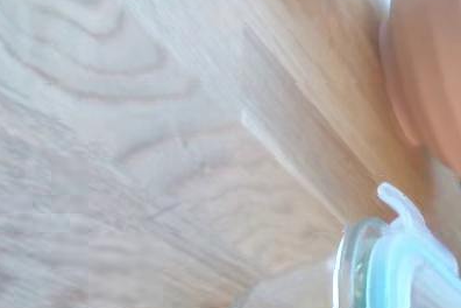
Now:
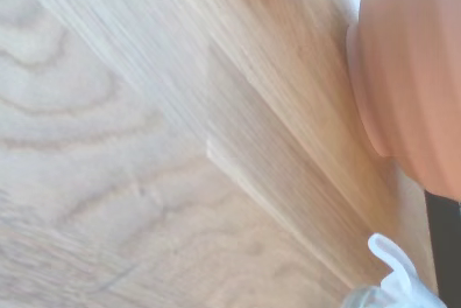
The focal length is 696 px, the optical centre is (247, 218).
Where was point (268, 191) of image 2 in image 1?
[297, 161]
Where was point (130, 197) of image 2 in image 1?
[174, 149]
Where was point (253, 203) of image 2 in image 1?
[282, 169]
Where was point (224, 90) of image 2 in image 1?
[258, 69]
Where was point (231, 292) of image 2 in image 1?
[260, 241]
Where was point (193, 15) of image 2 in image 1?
[232, 3]
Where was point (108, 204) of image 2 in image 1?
[156, 152]
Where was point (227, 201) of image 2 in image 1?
[259, 164]
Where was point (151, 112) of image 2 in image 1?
[193, 82]
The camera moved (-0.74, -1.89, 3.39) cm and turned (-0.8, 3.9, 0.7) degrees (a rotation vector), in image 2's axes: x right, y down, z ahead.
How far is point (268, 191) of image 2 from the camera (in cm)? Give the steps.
Same point in image 1: (297, 161)
Lens distortion: small
Corrected for the turn = (297, 161) rotated by (0.8, -3.9, -0.7) degrees = (249, 151)
Shift in y = 151 − 191 = -40 px
Pixels from centre = 151 − 218 = -67 px
Depth = (focal length × move down − pixels from centre × move ahead) ÷ shift = (696 × (-1.89) − (-67) × 3.39) ÷ (-40) = (-1315.44 − (-227.13)) ÷ (-40) = -1088.31 ÷ (-40) = 27.2 cm
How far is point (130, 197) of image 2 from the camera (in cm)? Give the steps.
Same point in image 1: (174, 149)
Lens distortion: small
Corrected for the turn = (174, 149) rotated by (0.8, -3.9, -0.7) degrees = (125, 140)
Shift in y = 140 − 197 = -57 px
Pixels from centre = 140 − 218 = -78 px
Depth = (focal length × move down − pixels from centre × move ahead) ÷ shift = (696 × (-1.89) − (-78) × 3.39) ÷ (-57) = (-1315.44 − (-264.42)) ÷ (-57) = -1051.02 ÷ (-57) = 18.4 cm
